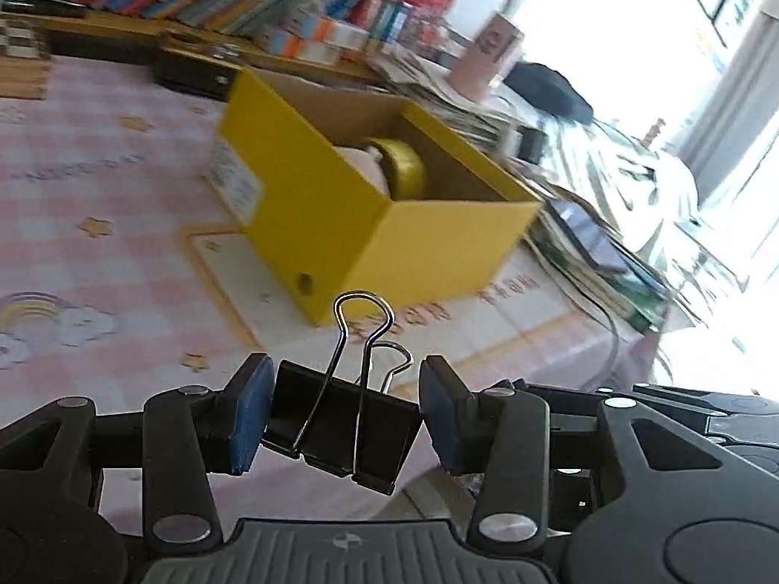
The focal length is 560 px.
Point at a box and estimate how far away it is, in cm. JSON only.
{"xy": [312, 216], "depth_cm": 41.9}
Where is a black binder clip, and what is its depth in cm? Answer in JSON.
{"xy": [353, 430], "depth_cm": 13.8}
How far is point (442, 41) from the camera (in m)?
1.072
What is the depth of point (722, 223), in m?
3.352
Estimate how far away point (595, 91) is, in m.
2.081
